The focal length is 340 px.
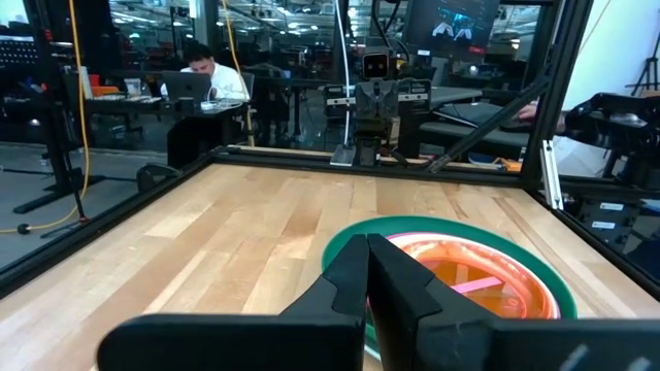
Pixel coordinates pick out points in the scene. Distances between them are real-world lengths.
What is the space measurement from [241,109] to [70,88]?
0.972 meters

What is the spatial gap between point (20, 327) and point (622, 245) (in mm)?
1020

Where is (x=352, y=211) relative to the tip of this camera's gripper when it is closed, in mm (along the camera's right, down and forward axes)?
(23, 21, 462)

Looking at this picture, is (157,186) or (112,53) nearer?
(157,186)

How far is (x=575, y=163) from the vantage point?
286.3 cm

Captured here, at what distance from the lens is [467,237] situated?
1.462 feet

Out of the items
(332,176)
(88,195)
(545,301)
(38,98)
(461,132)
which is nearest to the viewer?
(545,301)

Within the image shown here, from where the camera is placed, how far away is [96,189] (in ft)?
8.255

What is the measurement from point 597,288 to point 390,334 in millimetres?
460

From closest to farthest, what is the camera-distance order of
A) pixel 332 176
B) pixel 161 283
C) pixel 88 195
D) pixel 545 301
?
pixel 545 301, pixel 161 283, pixel 332 176, pixel 88 195

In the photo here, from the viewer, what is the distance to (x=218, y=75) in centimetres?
226.6

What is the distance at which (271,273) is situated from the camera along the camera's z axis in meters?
0.397

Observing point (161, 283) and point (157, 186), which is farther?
point (157, 186)

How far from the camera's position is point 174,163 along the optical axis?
2019 mm

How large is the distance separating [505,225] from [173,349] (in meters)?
0.607

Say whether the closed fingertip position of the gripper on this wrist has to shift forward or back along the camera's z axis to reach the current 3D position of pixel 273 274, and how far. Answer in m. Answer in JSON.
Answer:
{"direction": "forward", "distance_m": 0.288}

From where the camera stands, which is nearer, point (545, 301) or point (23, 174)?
point (545, 301)

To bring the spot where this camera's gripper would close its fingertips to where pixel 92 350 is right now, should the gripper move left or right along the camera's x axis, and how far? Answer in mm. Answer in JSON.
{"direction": "left", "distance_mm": 215}

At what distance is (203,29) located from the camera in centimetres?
321.0

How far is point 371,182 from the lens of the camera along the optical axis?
0.708 metres

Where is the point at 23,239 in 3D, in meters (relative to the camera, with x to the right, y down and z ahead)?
(-1.732, 0.286, 1.846)

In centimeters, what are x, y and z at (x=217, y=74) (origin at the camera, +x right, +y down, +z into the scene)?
(-79.0, -77.6, 226.4)

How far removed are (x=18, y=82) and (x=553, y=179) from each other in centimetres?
270.1

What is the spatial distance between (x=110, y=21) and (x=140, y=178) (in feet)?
10.625

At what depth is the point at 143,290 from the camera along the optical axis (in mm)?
356

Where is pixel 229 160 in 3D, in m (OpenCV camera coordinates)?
(-0.242, -0.066, 0.778)

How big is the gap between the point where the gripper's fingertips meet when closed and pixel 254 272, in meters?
0.316
